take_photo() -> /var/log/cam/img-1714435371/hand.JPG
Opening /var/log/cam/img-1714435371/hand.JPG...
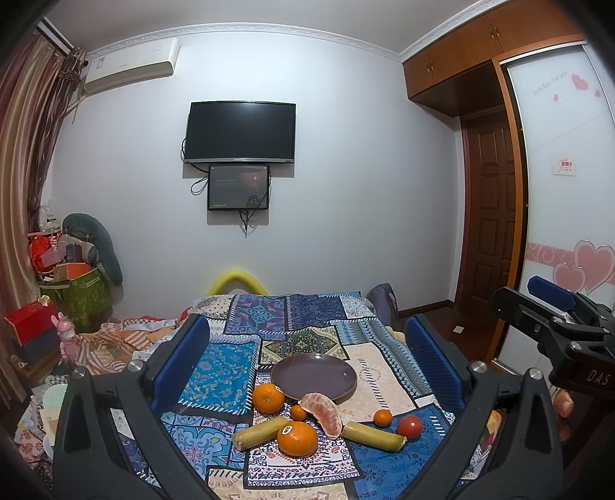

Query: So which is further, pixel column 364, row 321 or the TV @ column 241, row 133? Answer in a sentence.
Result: Between pixel column 364, row 321 and the TV @ column 241, row 133, the object deeper in the scene is the TV @ column 241, row 133.
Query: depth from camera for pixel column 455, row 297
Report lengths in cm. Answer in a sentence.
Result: The distance between the lens and pixel column 455, row 297 is 209 cm.
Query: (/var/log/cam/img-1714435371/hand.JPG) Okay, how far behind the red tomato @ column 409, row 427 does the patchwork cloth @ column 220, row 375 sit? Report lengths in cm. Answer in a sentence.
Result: The patchwork cloth @ column 220, row 375 sits deeper in the scene than the red tomato @ column 409, row 427, by 16 cm.
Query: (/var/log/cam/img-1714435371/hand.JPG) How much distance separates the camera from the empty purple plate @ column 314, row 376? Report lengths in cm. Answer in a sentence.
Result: The distance between the lens and the empty purple plate @ column 314, row 376 is 50 cm.
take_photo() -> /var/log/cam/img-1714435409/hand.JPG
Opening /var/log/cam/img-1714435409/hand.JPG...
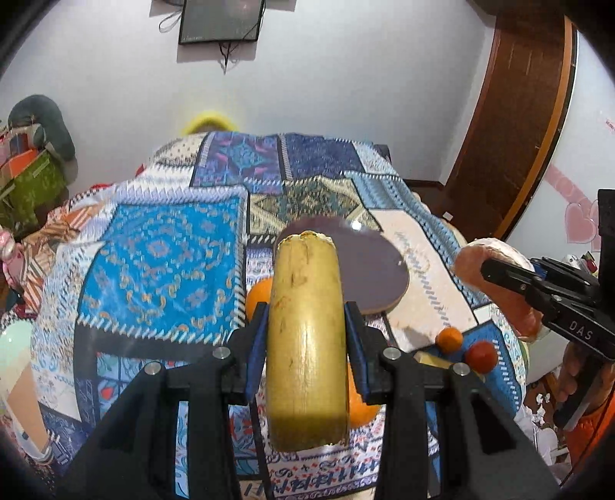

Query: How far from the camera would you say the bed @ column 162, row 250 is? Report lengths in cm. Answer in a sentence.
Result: The bed @ column 162, row 250 has a depth from the camera of 28 cm.
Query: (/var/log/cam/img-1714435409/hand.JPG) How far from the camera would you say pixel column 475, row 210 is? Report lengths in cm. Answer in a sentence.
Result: Pixel column 475, row 210 sits 169 cm from the camera.
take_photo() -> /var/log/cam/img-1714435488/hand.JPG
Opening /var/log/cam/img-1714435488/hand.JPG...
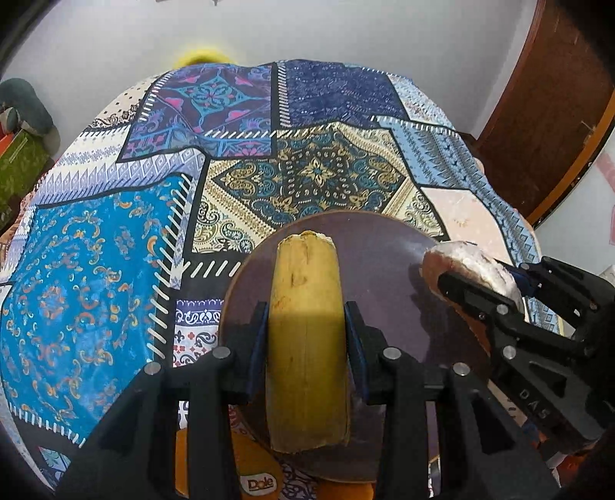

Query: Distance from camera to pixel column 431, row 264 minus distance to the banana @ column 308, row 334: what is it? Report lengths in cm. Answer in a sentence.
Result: The camera's distance to pixel column 431, row 264 is greater than its distance to the banana @ column 308, row 334 by 4 cm.
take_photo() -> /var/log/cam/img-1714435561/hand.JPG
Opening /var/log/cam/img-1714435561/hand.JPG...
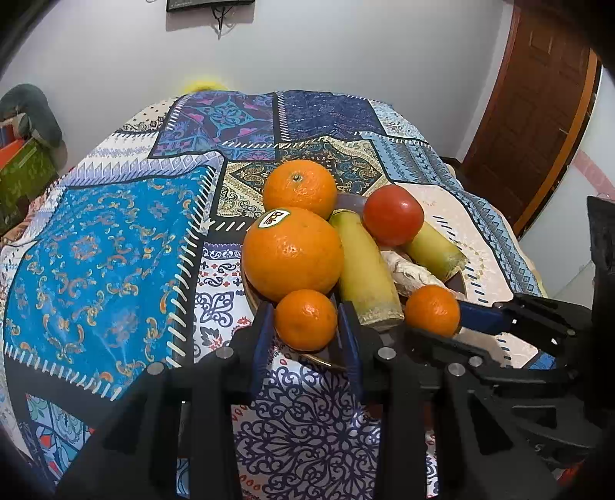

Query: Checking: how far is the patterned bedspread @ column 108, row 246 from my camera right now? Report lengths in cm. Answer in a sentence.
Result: The patterned bedspread @ column 108, row 246 sits 16 cm from the camera.
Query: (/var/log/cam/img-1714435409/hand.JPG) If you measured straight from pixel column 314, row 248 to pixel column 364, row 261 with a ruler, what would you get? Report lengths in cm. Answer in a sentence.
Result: Going straight from pixel column 314, row 248 to pixel column 364, row 261 covers 24 cm.
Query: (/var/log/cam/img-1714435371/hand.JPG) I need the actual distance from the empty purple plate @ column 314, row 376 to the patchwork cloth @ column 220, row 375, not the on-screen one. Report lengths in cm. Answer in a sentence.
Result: The distance of the empty purple plate @ column 314, row 376 from the patchwork cloth @ column 220, row 375 is about 22 cm.
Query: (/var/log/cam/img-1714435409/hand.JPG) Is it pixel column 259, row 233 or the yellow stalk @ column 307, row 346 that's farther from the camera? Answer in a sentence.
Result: Measured from the camera, the farther of pixel column 259, row 233 and the yellow stalk @ column 307, row 346 is pixel column 259, row 233.
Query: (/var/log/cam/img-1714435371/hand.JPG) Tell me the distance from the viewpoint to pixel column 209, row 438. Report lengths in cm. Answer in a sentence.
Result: The camera is separated from pixel column 209, row 438 by 28 cm.
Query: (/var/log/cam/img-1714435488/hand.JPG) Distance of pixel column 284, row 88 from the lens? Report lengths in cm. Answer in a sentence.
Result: Pixel column 284, row 88 lies at roughly 32 cm from the camera.
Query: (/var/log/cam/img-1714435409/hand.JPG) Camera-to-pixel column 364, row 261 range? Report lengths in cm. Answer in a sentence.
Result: Pixel column 364, row 261 has a depth from the camera of 35 cm.
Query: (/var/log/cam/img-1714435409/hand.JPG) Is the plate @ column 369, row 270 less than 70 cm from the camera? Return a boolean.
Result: true
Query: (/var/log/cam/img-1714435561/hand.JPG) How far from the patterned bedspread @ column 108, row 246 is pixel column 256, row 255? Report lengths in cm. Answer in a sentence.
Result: The segment joining pixel column 256, row 255 and the patterned bedspread @ column 108, row 246 has a length of 16 cm.
